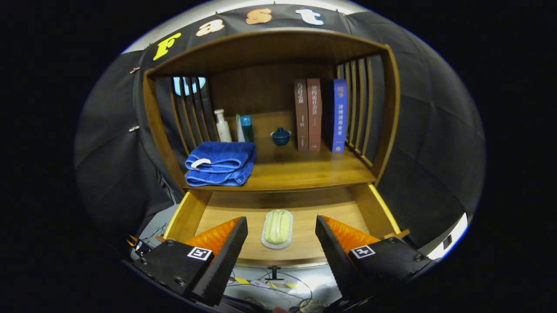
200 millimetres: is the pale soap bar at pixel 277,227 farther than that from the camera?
Yes
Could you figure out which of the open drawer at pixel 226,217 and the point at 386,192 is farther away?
point at 386,192
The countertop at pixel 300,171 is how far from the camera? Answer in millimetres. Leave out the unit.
365
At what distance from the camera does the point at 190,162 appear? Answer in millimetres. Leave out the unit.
318
